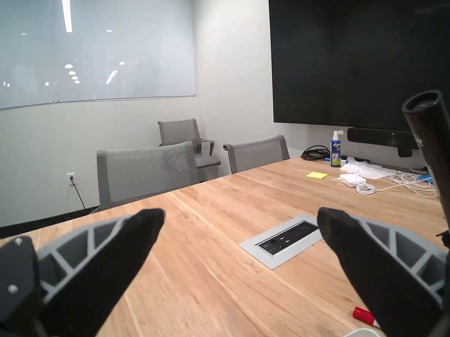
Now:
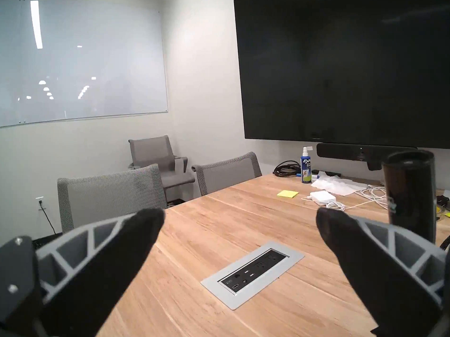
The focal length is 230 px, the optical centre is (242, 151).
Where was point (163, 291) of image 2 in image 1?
[204, 251]
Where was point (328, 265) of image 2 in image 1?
hidden
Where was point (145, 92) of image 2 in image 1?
[174, 76]
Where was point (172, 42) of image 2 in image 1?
[202, 27]
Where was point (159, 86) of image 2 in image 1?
[188, 71]
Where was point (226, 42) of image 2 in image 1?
[257, 26]
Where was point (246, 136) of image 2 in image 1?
[275, 120]
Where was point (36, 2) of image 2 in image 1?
out of view
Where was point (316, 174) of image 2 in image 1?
[345, 159]
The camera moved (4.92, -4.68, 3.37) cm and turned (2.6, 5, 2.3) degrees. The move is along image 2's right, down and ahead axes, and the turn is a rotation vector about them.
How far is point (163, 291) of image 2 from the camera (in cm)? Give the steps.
Match in image 1: (204, 251)
Lens distortion: too large to triangulate
Depth by eye ~ 48.1 cm
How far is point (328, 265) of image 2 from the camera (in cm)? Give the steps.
Match in image 1: hidden, so can't triangulate
Depth by eye ~ 53.5 cm
